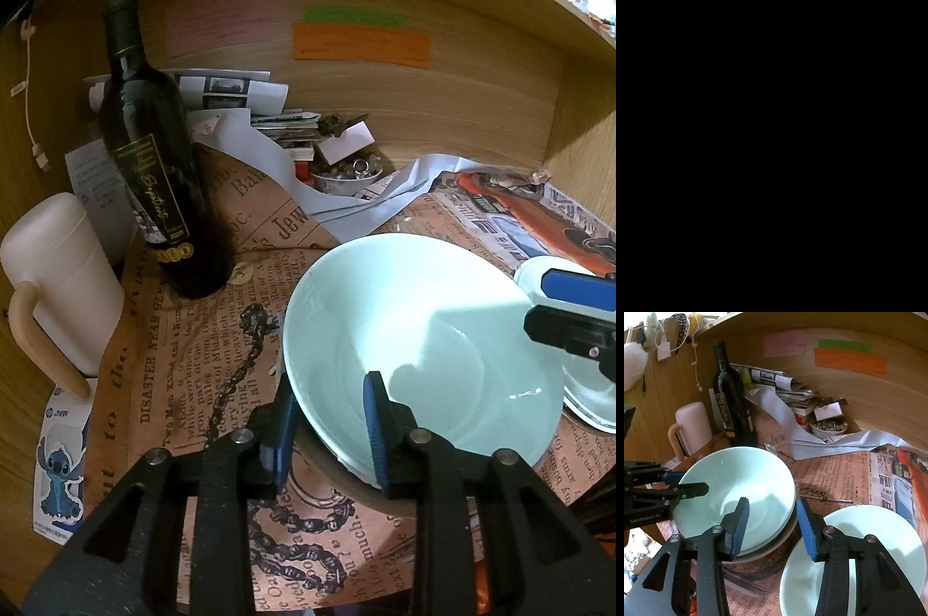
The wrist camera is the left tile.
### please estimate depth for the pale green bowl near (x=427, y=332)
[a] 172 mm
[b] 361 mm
a

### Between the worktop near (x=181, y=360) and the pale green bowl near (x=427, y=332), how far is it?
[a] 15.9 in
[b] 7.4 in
b

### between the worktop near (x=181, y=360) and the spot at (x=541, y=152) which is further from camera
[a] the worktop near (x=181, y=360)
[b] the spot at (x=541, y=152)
b

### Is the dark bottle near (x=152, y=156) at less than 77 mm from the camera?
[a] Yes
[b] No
b

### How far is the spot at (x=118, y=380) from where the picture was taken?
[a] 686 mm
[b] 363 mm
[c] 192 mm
c

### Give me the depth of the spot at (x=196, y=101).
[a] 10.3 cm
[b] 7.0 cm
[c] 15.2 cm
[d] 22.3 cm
d

